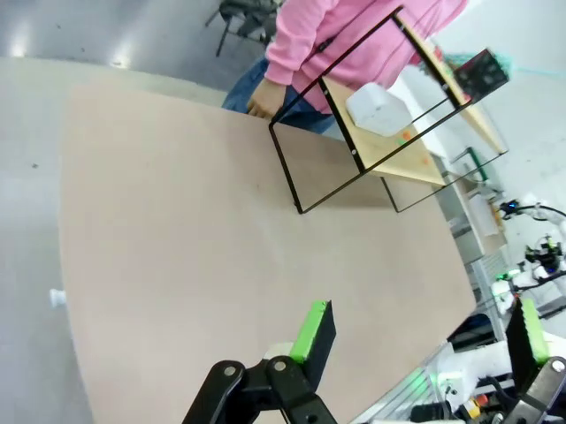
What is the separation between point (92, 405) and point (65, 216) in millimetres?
225

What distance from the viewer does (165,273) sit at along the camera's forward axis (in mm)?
425

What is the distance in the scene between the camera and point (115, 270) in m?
0.359

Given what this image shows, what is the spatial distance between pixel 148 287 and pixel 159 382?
12.5 cm

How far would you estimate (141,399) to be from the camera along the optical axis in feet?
0.987

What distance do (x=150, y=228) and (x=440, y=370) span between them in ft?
2.821

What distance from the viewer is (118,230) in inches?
15.34

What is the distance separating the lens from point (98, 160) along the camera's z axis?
40.6cm

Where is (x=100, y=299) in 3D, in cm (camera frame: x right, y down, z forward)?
(-22.2, 8.3, 32.4)

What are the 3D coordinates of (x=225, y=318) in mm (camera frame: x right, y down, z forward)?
(-99, 140, 478)

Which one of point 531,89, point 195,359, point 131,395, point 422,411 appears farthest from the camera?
point 531,89

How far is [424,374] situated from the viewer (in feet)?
2.573

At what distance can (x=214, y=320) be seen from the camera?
45.7 centimetres

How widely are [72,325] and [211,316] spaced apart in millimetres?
215

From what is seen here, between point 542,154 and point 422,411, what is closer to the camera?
point 422,411

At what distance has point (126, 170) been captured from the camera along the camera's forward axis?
44.4 centimetres

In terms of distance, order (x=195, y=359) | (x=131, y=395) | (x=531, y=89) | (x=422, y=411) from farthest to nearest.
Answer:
(x=531, y=89), (x=422, y=411), (x=195, y=359), (x=131, y=395)

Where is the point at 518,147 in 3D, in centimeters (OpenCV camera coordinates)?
(172.0, -61.3, 191.2)

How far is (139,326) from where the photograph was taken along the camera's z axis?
35.0cm

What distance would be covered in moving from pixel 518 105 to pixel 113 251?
267.3 centimetres

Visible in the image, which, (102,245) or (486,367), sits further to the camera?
(486,367)

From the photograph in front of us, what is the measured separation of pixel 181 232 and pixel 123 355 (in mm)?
225

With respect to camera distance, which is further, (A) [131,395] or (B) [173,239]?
(B) [173,239]
